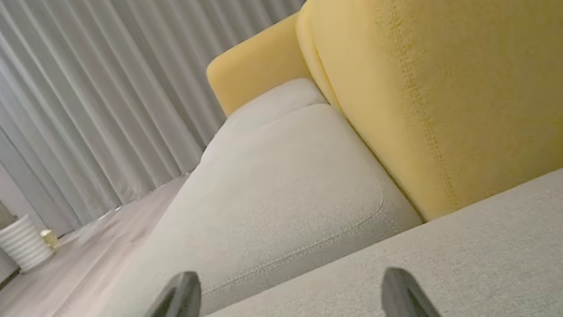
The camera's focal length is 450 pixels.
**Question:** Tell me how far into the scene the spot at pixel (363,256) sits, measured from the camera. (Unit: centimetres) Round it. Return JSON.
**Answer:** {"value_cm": 45}

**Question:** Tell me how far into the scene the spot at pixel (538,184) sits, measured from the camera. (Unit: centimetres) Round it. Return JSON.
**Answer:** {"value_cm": 43}

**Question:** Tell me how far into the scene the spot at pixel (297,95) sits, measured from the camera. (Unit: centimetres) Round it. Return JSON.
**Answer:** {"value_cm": 211}

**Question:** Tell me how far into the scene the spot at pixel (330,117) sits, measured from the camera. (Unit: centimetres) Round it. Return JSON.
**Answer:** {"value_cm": 132}

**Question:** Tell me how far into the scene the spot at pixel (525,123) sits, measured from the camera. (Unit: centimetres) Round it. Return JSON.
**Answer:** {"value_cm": 52}

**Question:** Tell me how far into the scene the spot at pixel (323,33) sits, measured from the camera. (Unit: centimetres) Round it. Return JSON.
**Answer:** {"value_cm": 111}

